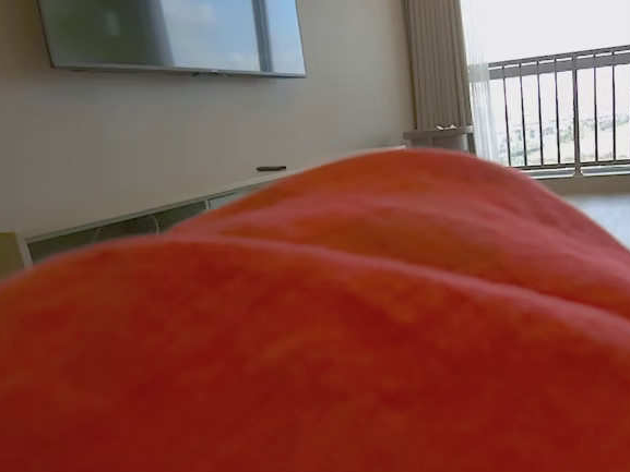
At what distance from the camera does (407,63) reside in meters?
3.46

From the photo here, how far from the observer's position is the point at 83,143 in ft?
5.72

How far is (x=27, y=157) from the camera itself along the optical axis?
1.62m

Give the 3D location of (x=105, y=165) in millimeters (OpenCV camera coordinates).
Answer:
(-615, -215, 1800)

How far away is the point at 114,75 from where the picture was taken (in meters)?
1.82

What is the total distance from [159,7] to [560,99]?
241.2cm

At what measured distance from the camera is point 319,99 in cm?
267.9

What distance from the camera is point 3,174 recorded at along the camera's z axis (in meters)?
1.57

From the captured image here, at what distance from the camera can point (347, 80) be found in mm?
2898

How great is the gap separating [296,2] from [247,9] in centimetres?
43.1

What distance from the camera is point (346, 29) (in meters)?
2.89

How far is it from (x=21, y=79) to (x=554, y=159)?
2863mm

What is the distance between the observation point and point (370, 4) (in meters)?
3.11

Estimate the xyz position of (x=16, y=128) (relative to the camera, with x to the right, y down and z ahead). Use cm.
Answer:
(-76.0, -28.4, 159.2)

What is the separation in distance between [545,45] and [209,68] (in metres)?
2.18

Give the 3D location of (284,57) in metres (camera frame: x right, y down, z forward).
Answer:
(-0.125, -0.765, 2.379)
